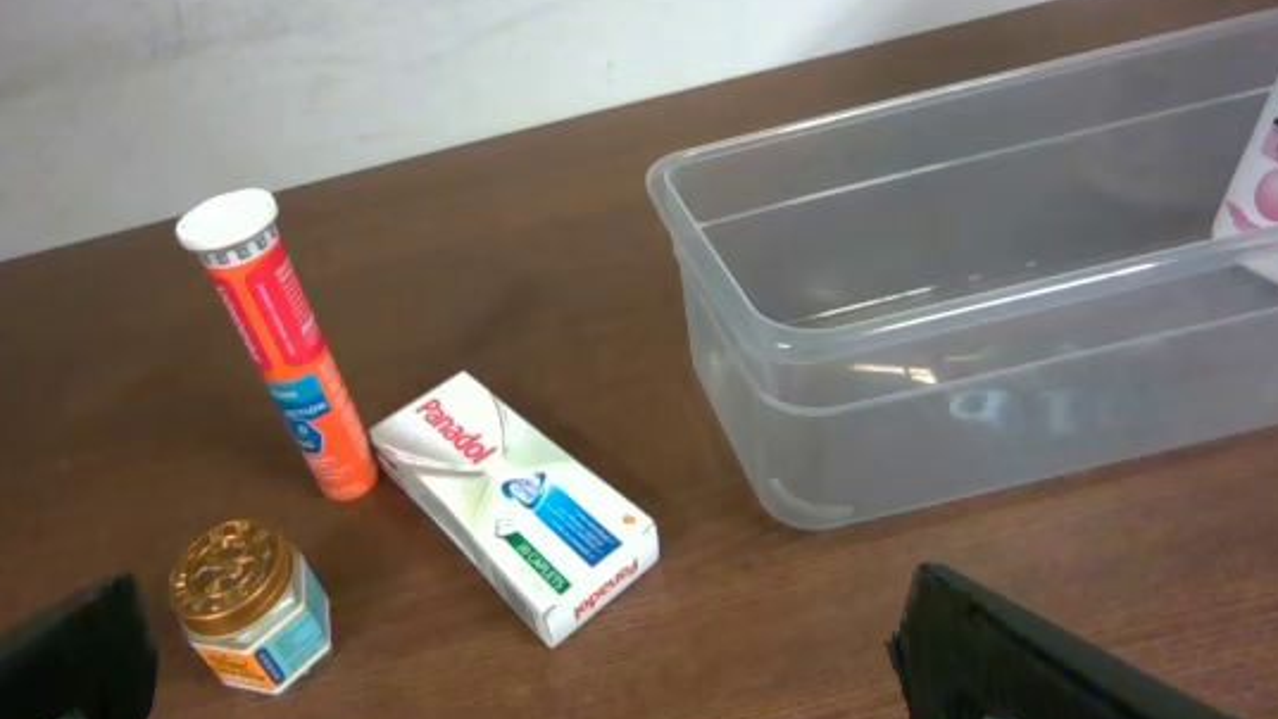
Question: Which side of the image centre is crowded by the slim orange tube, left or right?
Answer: left

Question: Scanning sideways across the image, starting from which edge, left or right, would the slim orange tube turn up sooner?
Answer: left

